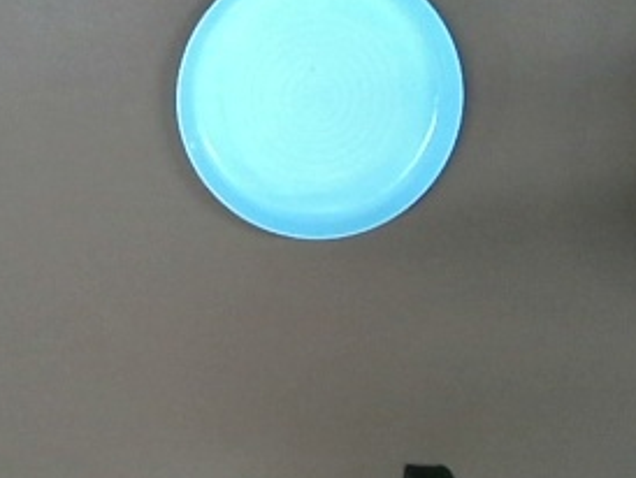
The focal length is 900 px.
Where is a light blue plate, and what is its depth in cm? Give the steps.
Pixel: (321, 80)
Edges: (177, 97), (463, 97)
Size in pixels = 463 - 177 = 286 px
Actual size ≈ 18.6 cm
Distance = focal length × actual size / size in pixels = 900 × 18.6 / 286 = 58.5 cm
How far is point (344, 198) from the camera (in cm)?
61.0
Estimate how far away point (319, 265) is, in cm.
62.5
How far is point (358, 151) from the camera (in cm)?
60.3
